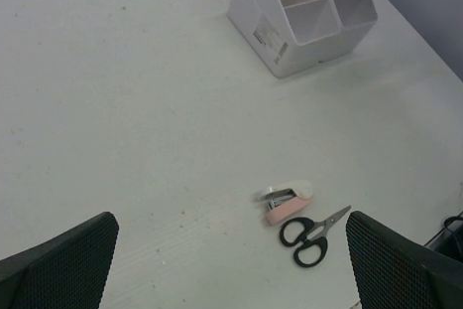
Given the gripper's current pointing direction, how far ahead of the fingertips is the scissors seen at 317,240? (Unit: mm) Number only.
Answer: 165
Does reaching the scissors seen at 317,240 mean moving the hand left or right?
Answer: right
